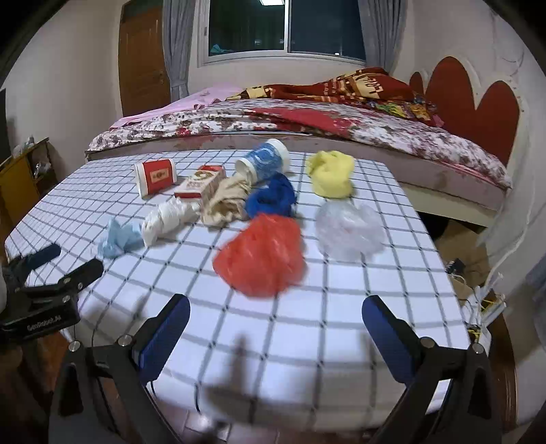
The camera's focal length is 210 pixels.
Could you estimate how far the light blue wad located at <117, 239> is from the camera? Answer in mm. 220
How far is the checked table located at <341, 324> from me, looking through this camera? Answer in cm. 16.8
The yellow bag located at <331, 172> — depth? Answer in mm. 309
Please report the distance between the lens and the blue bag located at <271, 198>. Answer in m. 0.248
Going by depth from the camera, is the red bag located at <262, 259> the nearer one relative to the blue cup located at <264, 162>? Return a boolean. True
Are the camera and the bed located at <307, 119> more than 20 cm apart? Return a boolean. True
